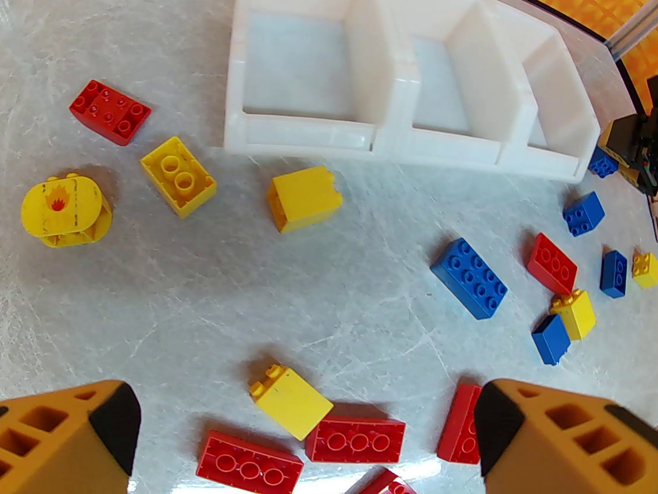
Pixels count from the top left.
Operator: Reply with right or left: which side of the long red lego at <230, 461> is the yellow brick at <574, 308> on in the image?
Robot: right
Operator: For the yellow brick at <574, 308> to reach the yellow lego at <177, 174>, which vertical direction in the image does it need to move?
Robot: up
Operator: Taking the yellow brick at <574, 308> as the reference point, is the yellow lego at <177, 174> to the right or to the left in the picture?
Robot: left
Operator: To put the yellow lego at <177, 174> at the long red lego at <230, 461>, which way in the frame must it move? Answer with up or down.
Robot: down
